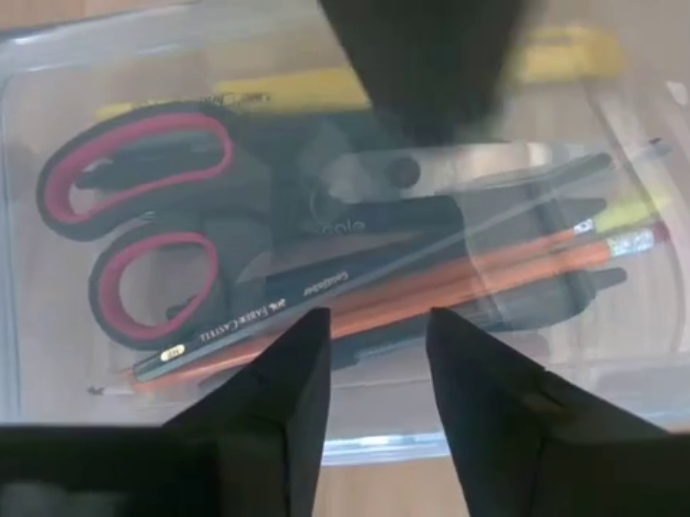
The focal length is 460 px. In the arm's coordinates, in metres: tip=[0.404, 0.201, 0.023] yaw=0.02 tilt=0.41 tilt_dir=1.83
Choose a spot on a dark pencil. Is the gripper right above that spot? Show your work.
Dark pencil: pixel (312, 293)
Spot straight below the gripper: (388, 320)
Offset right in the picture ≈ -0.025 m
Offset up in the picture ≈ 0.008 m
Picture right, in the arm's axes = (cos(yaw), sin(yaw)) = (cos(0.02), sin(0.02)) = (1.000, 0.020)
Picture up, in the arm's axes = (-sin(yaw), cos(yaw)) = (-0.020, 1.000)
Move = offset right * picture right + offset up * picture up = -0.025 * (1.000, 0.020) + 0.008 * (-0.020, 1.000) = (-0.025, 0.007) m
Target = tip + move = (0.404, 0.201) + (-0.025, 0.007) = (0.379, 0.208) m
Distance to move = sqrt((-0.025)^2 + 0.007^2) = 0.026 m
Lined up (within 0.02 m)? 0.026 >= 0.02, so no
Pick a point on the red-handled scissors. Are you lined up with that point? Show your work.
Red-handled scissors: pixel (148, 216)
Spot straight below the gripper: (388, 320)
Offset right in the picture ≈ -0.083 m
Offset up in the picture ≈ 0.036 m
Picture right, in the arm's axes = (cos(yaw), sin(yaw)) = (cos(0.02), sin(0.02)) = (1.000, 0.020)
Picture up, in the arm's axes = (-sin(yaw), cos(yaw)) = (-0.020, 1.000)
Move = offset right * picture right + offset up * picture up = -0.083 * (1.000, 0.020) + 0.036 * (-0.020, 1.000) = (-0.084, 0.034) m
Target = tip + move = (0.404, 0.201) + (-0.084, 0.034) = (0.320, 0.235) m
Distance to move = sqrt((-0.084)^2 + 0.034^2) = 0.091 m
Lined up (within 0.02 m)? 0.091 >= 0.02, so no
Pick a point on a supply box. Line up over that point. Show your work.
Supply box: pixel (687, 345)
Spot straight below the gripper: (388, 320)
Offset right in the picture ≈ 0.094 m
Offset up in the picture ≈ -0.007 m
Picture right, in the arm's axes = (cos(yaw), sin(yaw)) = (cos(0.02), sin(0.02)) = (1.000, 0.020)
Picture up, in the arm's axes = (-sin(yaw), cos(yaw)) = (-0.020, 1.000)
Move = offset right * picture right + offset up * picture up = 0.094 * (1.000, 0.020) + (-0.007) * (-0.020, 1.000) = (0.094, -0.005) m
Target = tip + move = (0.404, 0.201) + (0.094, -0.005) = (0.498, 0.196) m
Distance to move = sqrt(0.094^2 + (-0.005)^2) = 0.094 m
Already lined up (within 0.02 m)? 0.094 >= 0.02, so no
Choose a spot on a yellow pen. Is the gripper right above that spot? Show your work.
Yellow pen: pixel (299, 88)
Spot straight below the gripper: (388, 320)
Offset right in the picture ≈ -0.030 m
Offset up in the picture ≈ 0.081 m
Picture right, in the arm's axes = (cos(yaw), sin(yaw)) = (cos(0.02), sin(0.02)) = (1.000, 0.020)
Picture up, in the arm's axes = (-sin(yaw), cos(yaw)) = (-0.020, 1.000)
Move = offset right * picture right + offset up * picture up = -0.030 * (1.000, 0.020) + 0.081 * (-0.020, 1.000) = (-0.032, 0.080) m
Target = tip + move = (0.404, 0.201) + (-0.032, 0.080) = (0.372, 0.281) m
Distance to move = sqrt((-0.032)^2 + 0.080^2) = 0.086 m
Lined up (within 0.02 m)? 0.086 >= 0.02, so no
